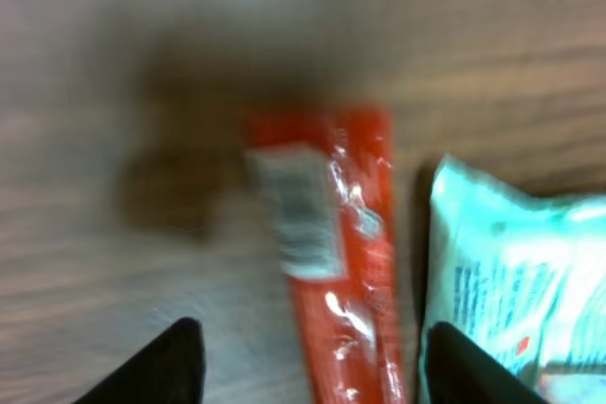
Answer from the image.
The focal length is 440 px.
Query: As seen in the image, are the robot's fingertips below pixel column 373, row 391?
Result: No.
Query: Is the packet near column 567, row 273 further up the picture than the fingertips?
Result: Yes.
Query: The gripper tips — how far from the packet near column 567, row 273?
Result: Estimated at 6.7 cm.
